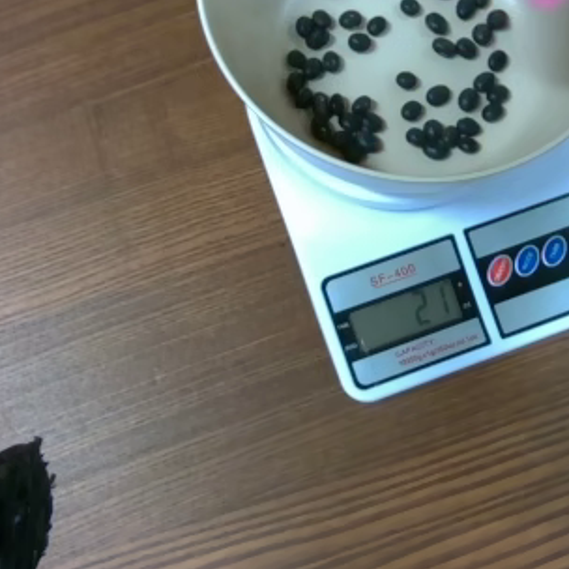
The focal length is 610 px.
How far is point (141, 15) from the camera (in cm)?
33.3
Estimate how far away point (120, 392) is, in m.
0.298
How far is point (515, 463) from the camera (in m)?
0.297
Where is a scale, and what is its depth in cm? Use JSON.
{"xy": [446, 283], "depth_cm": 29.1}
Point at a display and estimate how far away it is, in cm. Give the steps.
Pixel: (416, 311)
Opposite edges: (356, 333), (455, 297)
Size in pixels = √((455 − 356)² + (333 − 297)²) = 105 px
Real size ≈ 5.0 cm
Depth = focal length × real size ÷ size in pixels = 610 × 5.0 ÷ 105 = 29.0 cm
